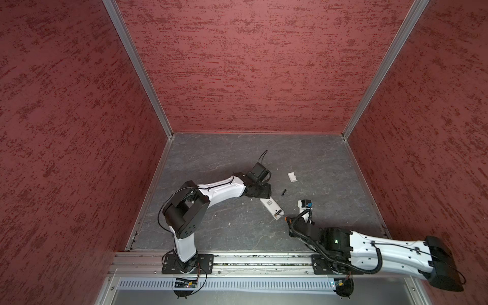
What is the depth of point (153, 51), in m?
0.870
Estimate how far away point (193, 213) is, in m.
0.469
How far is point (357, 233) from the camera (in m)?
0.554
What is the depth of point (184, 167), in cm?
106.8
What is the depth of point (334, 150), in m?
1.158
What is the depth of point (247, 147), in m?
1.161
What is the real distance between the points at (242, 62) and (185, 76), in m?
0.311
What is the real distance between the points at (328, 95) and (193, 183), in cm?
90.7
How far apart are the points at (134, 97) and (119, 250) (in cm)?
70.4
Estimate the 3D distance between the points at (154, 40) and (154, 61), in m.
0.102
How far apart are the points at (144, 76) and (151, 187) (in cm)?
59.4
